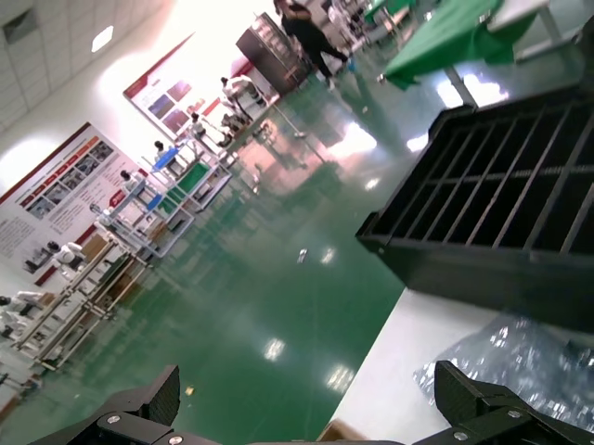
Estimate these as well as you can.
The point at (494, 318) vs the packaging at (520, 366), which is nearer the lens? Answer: the packaging at (520, 366)
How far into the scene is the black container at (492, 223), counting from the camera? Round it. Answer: 0.5 m
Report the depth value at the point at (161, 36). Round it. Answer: 6.3 m
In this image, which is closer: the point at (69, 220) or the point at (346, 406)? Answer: the point at (346, 406)
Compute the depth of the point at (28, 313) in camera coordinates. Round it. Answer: 5.3 m
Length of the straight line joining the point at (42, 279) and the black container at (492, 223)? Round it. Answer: 7.0 m
